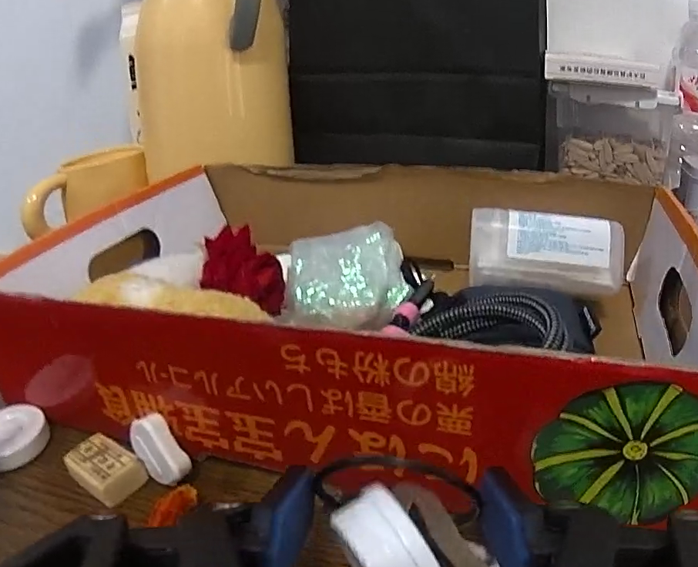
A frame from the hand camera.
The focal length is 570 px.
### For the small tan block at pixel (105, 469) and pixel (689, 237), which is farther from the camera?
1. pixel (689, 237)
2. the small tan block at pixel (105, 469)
1

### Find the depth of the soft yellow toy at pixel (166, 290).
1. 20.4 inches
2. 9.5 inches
2

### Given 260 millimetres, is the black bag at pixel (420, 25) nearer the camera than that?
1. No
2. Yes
1

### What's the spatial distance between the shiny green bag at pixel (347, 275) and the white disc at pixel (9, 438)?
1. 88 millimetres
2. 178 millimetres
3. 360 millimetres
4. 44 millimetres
2

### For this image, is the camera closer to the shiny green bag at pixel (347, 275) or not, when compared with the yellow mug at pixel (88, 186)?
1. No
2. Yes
2

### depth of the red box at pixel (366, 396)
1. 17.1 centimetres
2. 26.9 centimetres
1

